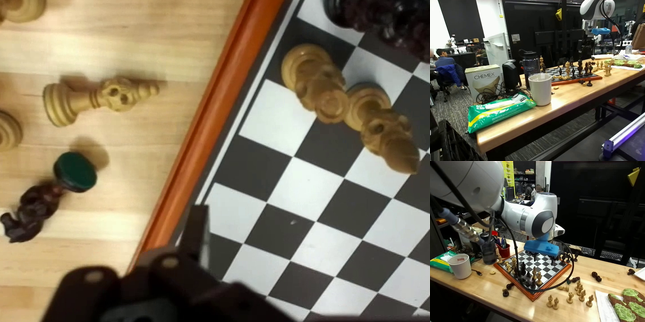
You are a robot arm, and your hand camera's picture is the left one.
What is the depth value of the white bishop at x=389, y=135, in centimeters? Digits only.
19.3
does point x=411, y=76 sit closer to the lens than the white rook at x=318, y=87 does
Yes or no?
no
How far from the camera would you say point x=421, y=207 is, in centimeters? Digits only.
27.9
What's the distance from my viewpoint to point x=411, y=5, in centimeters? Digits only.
22.7
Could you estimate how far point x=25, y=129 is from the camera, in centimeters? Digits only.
29.2
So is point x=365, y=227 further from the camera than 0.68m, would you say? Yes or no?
no
